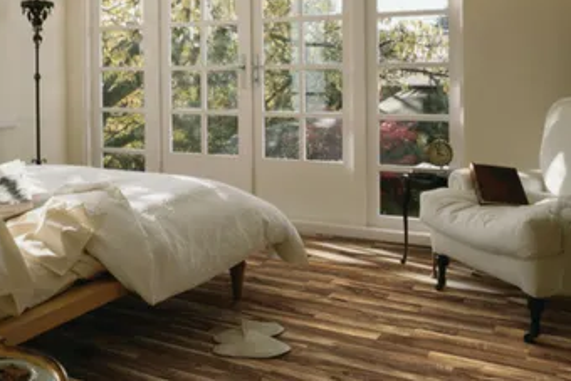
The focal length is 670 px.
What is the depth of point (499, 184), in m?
3.168
